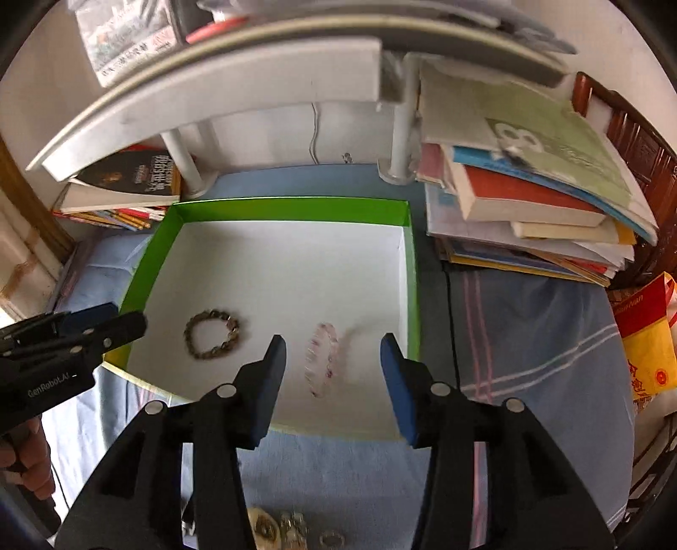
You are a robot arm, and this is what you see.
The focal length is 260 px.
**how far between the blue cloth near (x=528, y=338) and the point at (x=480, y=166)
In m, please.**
Around 0.188 m

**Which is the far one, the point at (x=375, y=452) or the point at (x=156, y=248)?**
The point at (x=156, y=248)

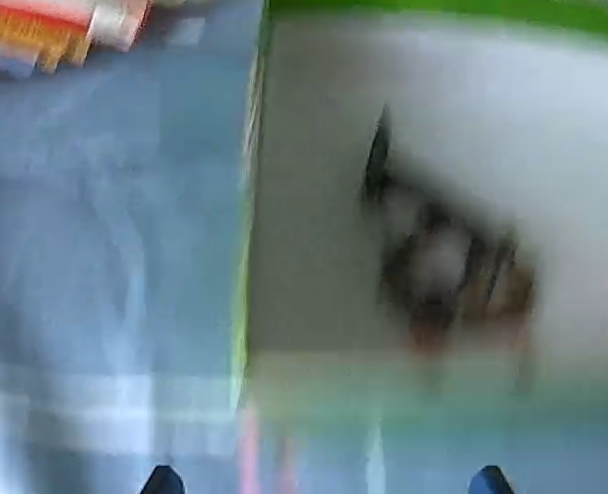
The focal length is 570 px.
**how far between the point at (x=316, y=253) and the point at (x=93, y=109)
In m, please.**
Around 0.155 m

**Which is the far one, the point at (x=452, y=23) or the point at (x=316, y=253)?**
The point at (x=452, y=23)

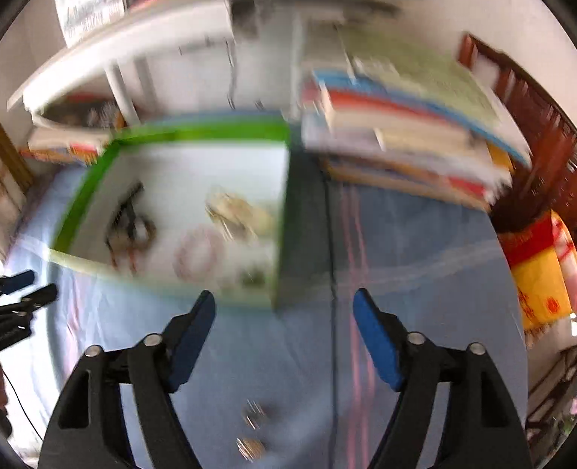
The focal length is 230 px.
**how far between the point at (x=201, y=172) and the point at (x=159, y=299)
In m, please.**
Around 0.183 m

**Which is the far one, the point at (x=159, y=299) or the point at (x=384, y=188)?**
The point at (x=384, y=188)

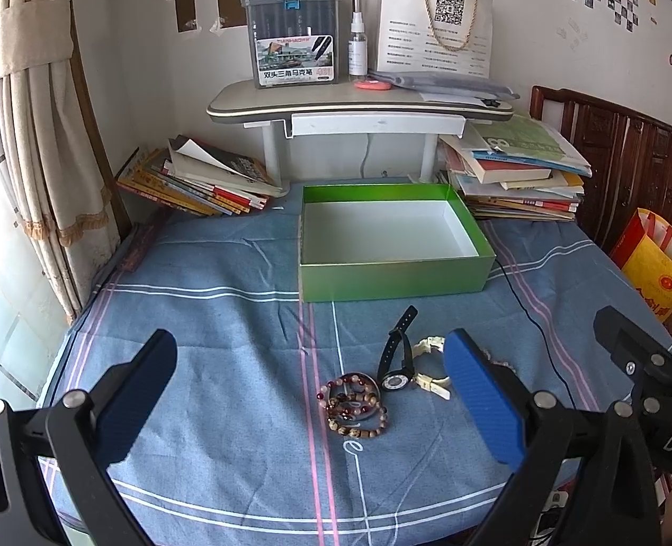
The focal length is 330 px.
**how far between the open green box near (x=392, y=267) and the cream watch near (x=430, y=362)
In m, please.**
Around 0.134 m

